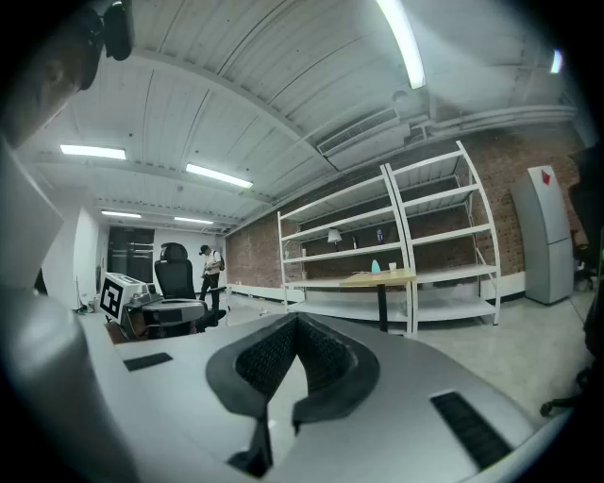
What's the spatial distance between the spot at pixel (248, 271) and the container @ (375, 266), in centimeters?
420

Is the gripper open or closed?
Partly open, with the tips together

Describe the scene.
This is a wide fisheye view of a room with a brick wall, a white ribbed ceiling and bright strip lights. Tall, mostly empty white shelves stand along the wall, with a small wooden-topped table in front of them. A black office chair and a person standing are in the background on the left, and a gripper with dark fingers is in the foreground.

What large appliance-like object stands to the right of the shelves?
A tall grey cabinet that looks like a refrigerator stands to the right of the shelves.

